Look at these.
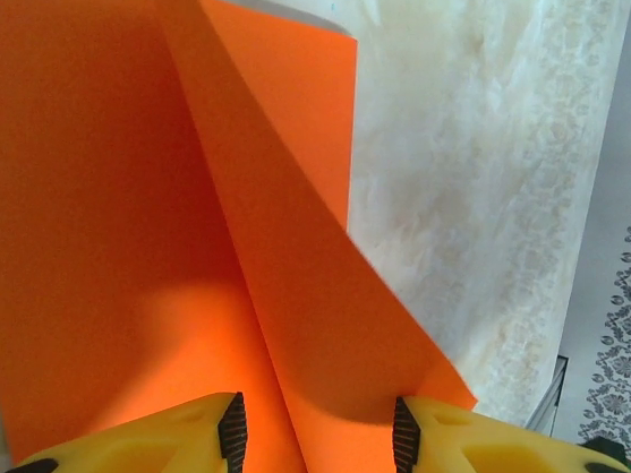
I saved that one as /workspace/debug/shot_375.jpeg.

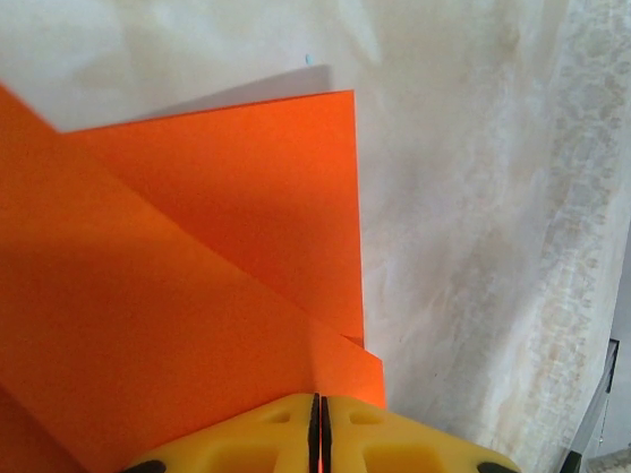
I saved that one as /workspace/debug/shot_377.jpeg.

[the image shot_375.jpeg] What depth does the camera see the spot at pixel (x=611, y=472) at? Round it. About 6 cm.
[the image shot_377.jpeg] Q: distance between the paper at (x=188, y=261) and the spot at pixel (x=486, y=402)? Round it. About 18 cm.
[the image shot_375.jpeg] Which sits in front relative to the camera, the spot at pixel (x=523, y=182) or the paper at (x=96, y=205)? The paper at (x=96, y=205).
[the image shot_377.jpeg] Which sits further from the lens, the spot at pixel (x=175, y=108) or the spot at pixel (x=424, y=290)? The spot at pixel (x=424, y=290).
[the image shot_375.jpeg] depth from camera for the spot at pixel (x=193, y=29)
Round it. About 6 cm.
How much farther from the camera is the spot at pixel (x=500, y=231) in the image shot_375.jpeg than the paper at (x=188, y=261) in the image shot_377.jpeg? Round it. 21 cm.
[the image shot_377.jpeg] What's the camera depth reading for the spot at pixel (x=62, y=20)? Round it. About 5 cm.
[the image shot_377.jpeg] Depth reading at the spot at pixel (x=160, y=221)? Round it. About 6 cm.
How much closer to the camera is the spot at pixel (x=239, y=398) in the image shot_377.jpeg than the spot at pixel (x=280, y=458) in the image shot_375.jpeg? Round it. 6 cm.
